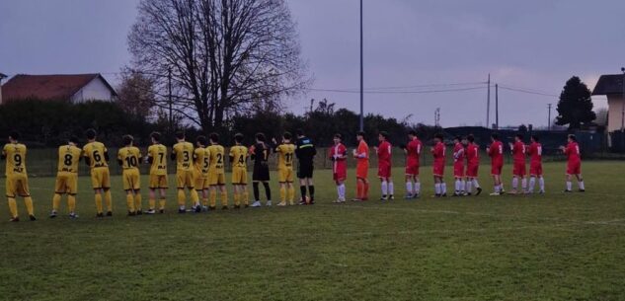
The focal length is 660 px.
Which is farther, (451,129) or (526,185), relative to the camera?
(451,129)

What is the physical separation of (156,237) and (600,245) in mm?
7912

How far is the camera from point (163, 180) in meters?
16.8

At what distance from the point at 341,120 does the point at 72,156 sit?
48.5 metres

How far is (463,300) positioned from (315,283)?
1903mm

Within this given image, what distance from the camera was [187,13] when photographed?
47.8m

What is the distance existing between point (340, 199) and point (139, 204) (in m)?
6.19

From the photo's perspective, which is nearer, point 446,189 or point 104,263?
point 104,263

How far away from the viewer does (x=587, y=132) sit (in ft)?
215

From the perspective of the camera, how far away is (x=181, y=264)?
31.8 feet

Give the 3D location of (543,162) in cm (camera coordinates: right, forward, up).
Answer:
(1919, 5503, -98)

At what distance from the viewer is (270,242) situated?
11.7 m

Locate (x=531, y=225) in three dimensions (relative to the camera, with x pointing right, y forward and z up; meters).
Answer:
(4.55, 13.76, -1.56)

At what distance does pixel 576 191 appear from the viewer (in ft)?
76.4

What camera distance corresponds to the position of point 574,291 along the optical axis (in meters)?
7.89

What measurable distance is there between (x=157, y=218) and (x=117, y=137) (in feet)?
122

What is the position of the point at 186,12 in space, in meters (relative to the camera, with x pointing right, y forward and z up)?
(-9.10, 47.72, 9.95)

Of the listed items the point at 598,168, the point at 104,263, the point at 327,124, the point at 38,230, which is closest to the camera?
the point at 104,263

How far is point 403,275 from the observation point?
8.82m

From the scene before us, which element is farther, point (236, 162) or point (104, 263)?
point (236, 162)

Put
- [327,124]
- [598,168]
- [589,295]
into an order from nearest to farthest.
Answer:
[589,295]
[598,168]
[327,124]

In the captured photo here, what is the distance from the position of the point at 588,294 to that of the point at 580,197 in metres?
13.9

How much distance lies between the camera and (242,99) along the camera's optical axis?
1937 inches
